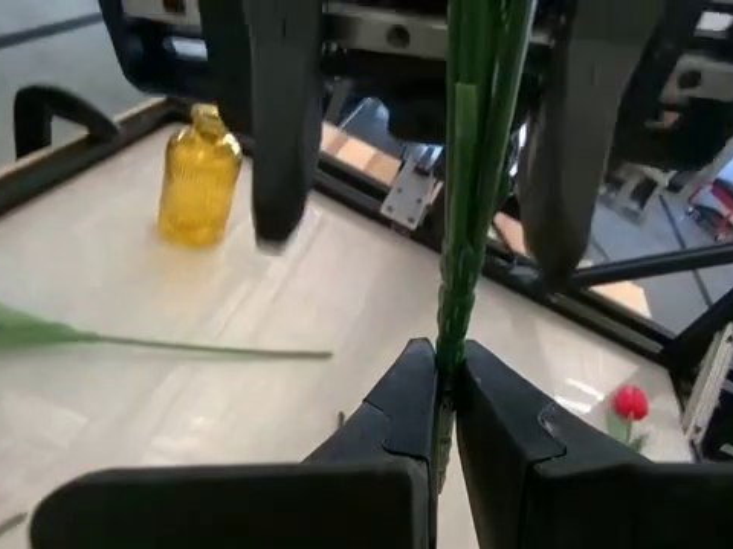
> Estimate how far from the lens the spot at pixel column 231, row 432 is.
Around 373 mm.
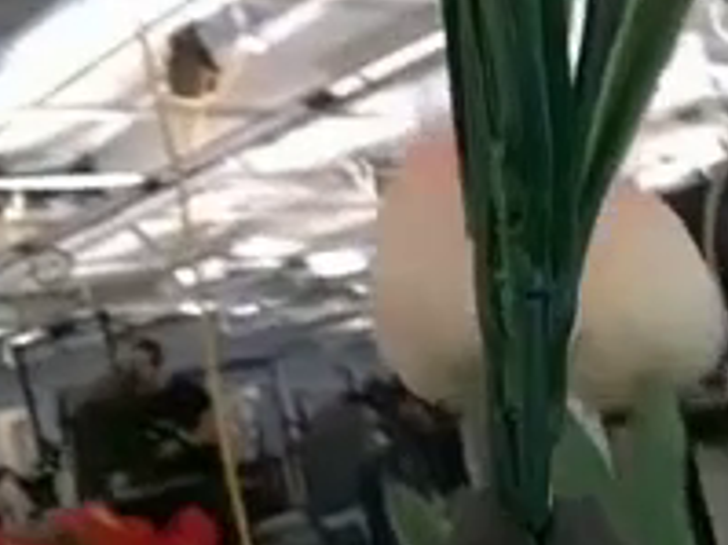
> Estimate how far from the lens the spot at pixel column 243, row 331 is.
Around 5245 mm.
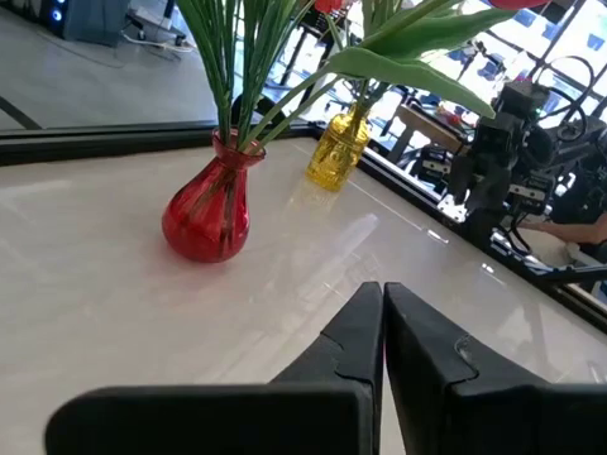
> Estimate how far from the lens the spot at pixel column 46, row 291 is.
Around 265 mm.
